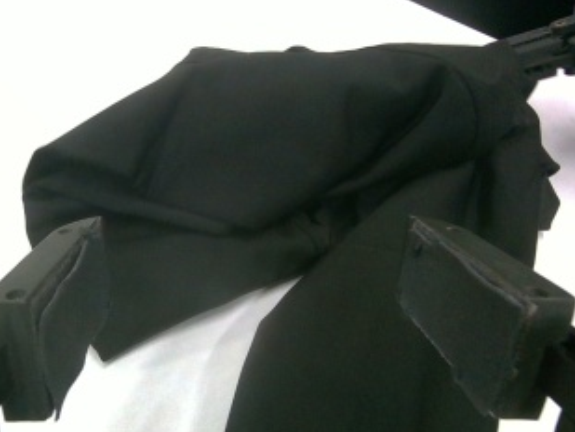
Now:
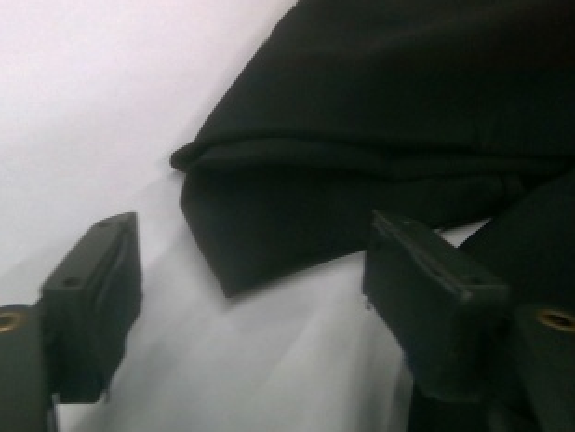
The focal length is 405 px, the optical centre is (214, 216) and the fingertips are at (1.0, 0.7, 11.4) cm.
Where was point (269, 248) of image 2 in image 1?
[139, 306]
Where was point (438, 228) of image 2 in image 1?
[261, 287]
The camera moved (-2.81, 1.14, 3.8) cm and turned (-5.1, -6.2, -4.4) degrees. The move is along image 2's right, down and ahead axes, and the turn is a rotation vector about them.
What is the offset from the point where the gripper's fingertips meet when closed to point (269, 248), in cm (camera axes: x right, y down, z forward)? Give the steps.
Match in image 1: (139, 306)
Lens distortion: small
With the camera's turn undone = (139, 306) rotated by (5.1, 6.2, 4.4) degrees = (179, 264)
Parallax in x = 179 − 269 = -90 px
Pixels from centre = 179 − 214 = -35 px
Depth = (focal length × move right − pixels from centre × move ahead) / parallax = (405 × (-2.81) − (-35) × 3.8) / (-90) = (-1138.05 − (-133)) / (-90) = -1005.05 / (-90) = 11.2 cm
Right of the camera = (x − centre x) × depth / focal length = (269 − 214) × 11.2 / 405 = 1.5 cm
Down from the camera = (y − centre y) × depth / focal length = (248 − 216) × 11.2 / 405 = 0.9 cm
From the fingertips = (right, down, depth) − fingertips = (1.5, 0.9, 11.2) − (1.0, 0.7, 11.4) = (0.5, 0.2, -0.2) cm
Between the fingers? yes
